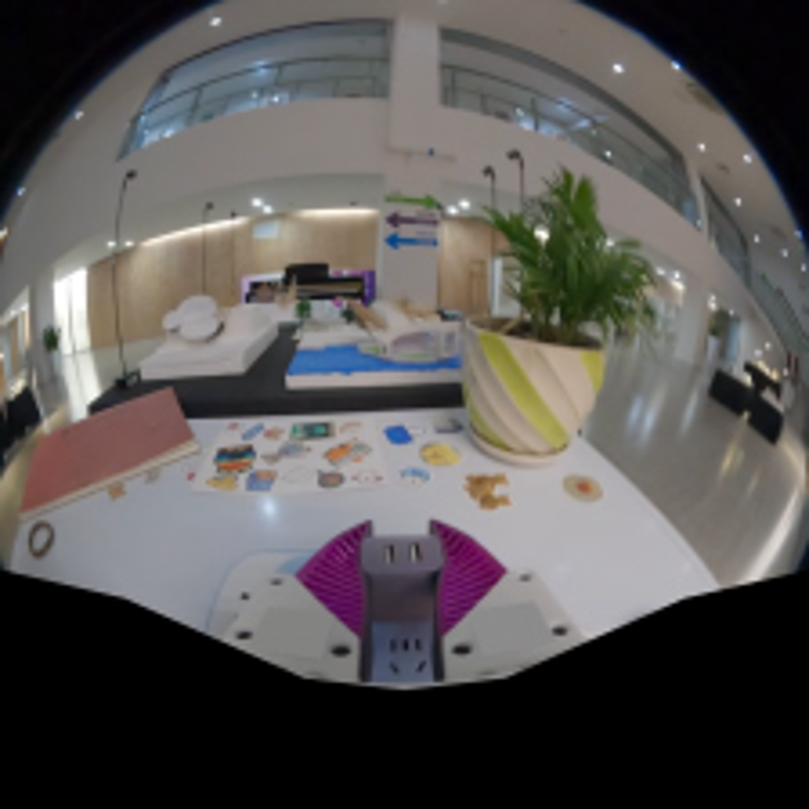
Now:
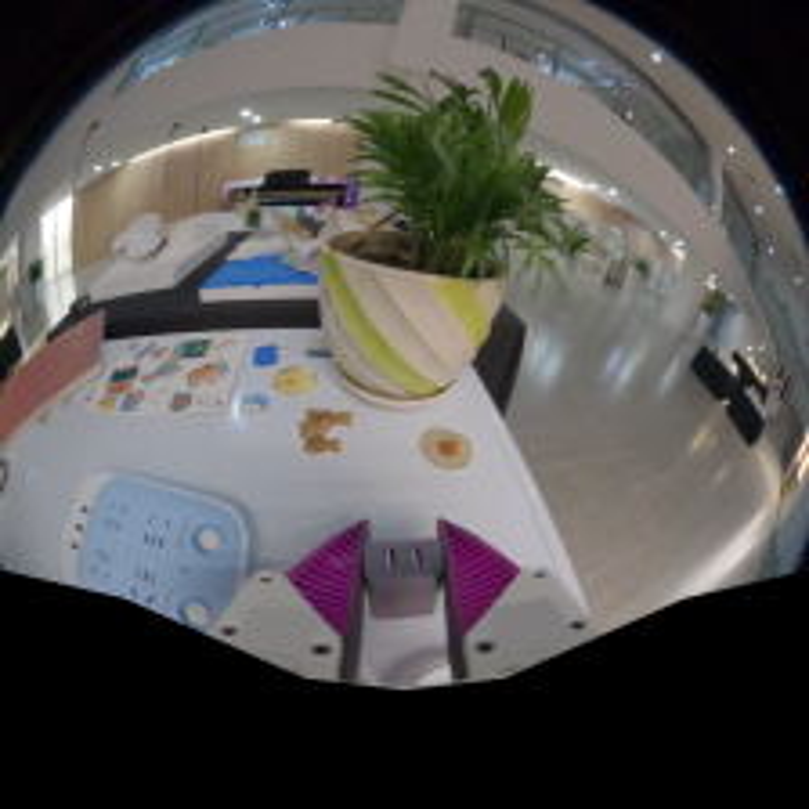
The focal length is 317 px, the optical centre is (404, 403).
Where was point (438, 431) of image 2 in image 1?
[573, 476]
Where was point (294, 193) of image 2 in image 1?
[316, 286]
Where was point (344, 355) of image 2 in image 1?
[502, 423]
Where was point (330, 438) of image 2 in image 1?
[498, 495]
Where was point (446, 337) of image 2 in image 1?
[583, 397]
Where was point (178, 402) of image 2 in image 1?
[327, 480]
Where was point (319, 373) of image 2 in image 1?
[458, 446]
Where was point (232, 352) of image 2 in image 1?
[363, 432]
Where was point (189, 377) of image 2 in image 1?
[327, 456]
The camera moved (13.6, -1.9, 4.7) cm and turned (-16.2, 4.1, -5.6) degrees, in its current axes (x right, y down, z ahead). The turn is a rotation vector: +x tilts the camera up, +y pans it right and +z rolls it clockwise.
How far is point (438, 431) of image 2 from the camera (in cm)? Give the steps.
In image 1: (573, 476)
Lens distortion: too large to triangulate
Depth ≈ 31.2 cm
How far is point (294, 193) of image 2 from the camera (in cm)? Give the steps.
In image 1: (316, 286)
Lens distortion: too large to triangulate
Depth ≈ 273.7 cm
